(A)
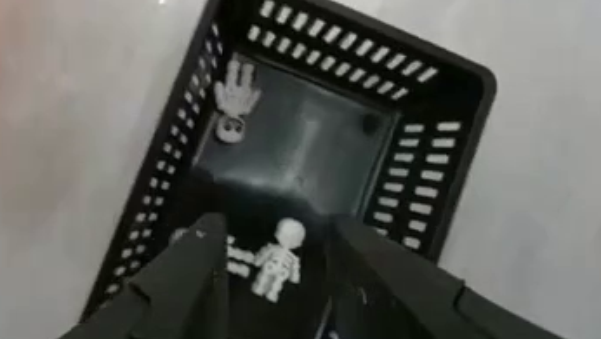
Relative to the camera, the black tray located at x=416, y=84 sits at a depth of twenty-four centimetres.
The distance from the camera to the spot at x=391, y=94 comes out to twenty-five centimetres.
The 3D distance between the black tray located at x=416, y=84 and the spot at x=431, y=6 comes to six centimetres.
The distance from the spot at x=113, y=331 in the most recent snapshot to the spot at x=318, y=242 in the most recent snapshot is nineteen centimetres.
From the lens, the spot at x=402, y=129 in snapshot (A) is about twenty-six centimetres away.
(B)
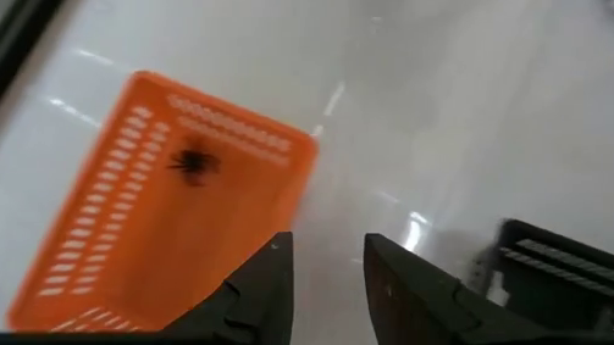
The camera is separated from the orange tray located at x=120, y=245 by twenty-five centimetres.
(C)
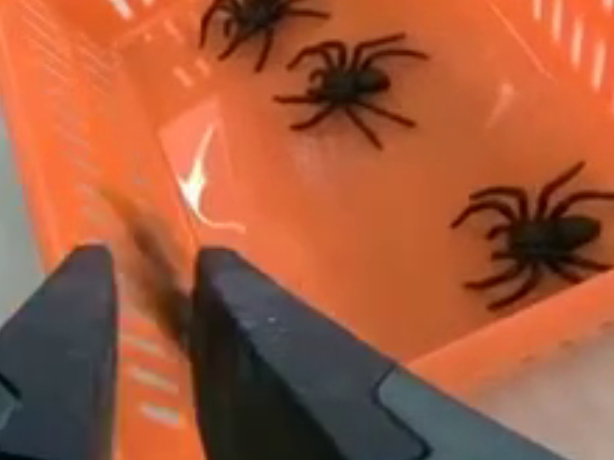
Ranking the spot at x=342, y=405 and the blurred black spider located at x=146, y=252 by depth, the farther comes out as the blurred black spider located at x=146, y=252.
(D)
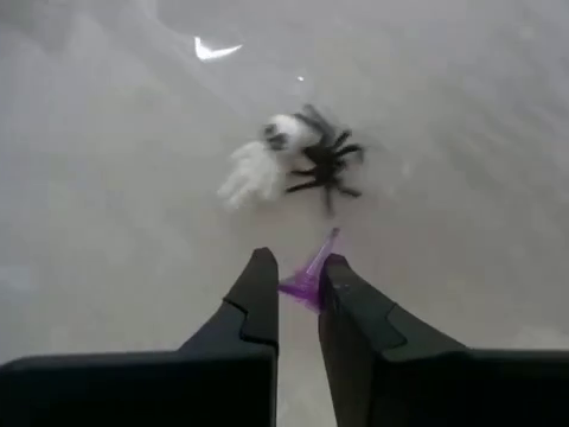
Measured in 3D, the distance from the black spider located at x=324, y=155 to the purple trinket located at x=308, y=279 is four centimetres.
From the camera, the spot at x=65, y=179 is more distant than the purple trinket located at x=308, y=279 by five centimetres.
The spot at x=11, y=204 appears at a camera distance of twenty centimetres.
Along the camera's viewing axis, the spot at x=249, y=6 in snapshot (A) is twenty-one centimetres out.
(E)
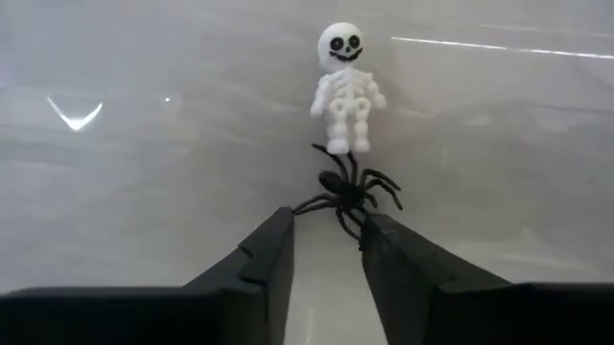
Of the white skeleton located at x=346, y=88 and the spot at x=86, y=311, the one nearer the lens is the spot at x=86, y=311.
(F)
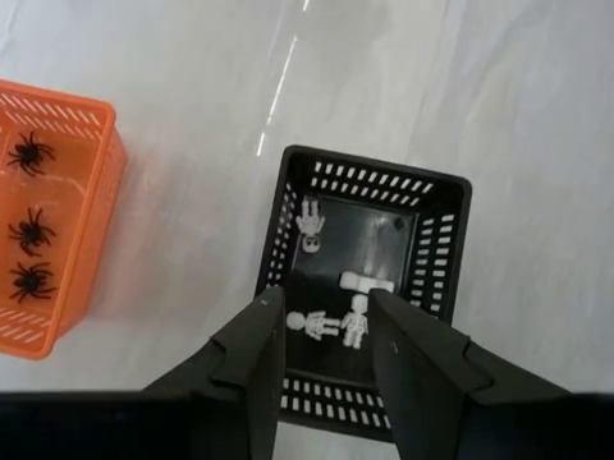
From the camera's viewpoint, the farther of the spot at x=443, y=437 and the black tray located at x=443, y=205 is the black tray located at x=443, y=205.
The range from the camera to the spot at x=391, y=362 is nine centimetres.
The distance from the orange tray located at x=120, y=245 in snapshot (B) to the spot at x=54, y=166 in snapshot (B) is eight centimetres.
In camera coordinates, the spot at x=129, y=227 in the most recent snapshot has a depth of twenty-nine centimetres.
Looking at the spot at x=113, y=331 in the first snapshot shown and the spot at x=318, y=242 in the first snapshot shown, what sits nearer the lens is the spot at x=113, y=331 in the first snapshot shown.
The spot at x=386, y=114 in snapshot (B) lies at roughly twenty-seven centimetres from the camera.
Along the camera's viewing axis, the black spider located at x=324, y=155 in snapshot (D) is twelve centimetres out.
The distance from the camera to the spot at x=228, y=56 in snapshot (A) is twenty-four centimetres.
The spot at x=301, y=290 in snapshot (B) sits twenty-five centimetres from the camera.
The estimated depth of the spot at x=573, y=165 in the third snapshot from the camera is nineteen centimetres.
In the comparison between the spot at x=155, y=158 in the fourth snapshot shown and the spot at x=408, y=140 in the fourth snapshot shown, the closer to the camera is the spot at x=408, y=140 in the fourth snapshot shown.
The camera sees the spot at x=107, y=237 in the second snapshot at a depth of twenty-four centimetres.
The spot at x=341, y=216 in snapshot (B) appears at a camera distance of twenty-six centimetres.
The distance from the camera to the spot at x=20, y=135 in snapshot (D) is nineteen centimetres.
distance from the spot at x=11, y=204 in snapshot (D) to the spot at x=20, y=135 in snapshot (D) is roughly four centimetres
